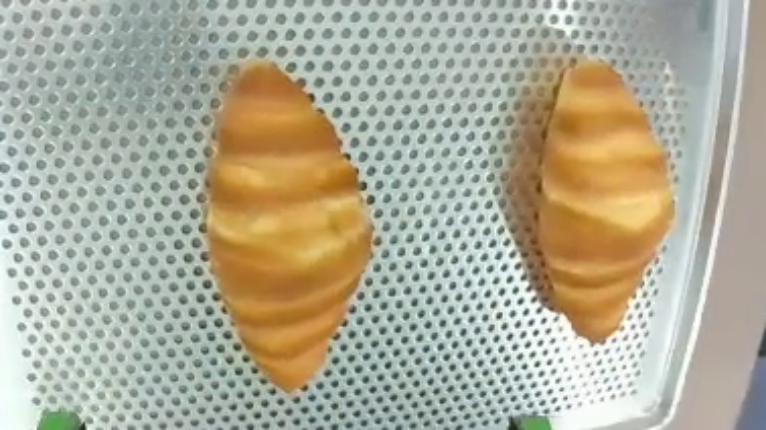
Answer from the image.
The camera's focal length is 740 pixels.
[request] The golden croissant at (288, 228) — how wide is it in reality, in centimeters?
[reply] About 6.6 cm.
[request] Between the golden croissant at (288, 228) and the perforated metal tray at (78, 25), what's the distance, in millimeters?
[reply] About 120 mm.
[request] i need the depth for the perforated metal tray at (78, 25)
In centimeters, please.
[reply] About 28.5 cm.
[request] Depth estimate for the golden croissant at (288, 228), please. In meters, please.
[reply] About 0.284 m.
